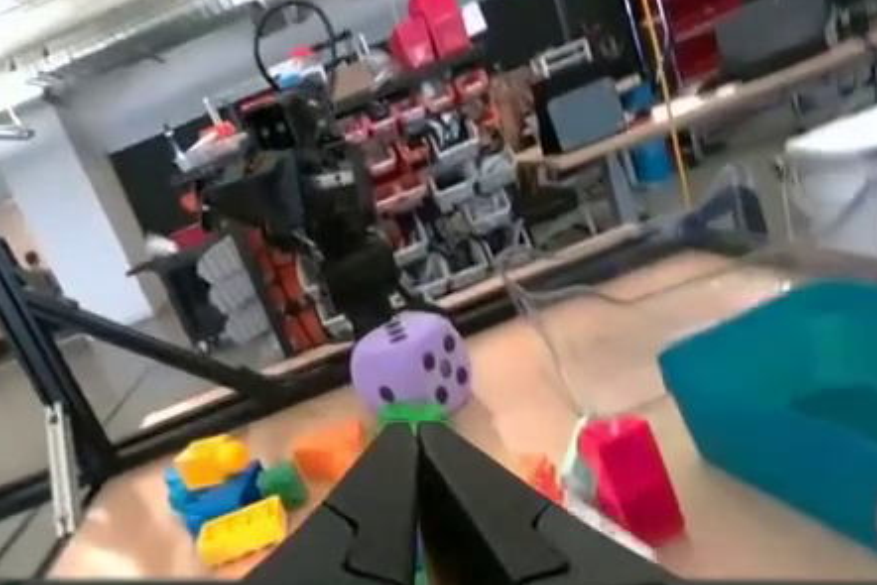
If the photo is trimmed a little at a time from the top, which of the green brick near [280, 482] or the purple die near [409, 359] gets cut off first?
The purple die.

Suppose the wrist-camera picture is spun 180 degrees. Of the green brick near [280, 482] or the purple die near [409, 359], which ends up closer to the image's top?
The green brick.

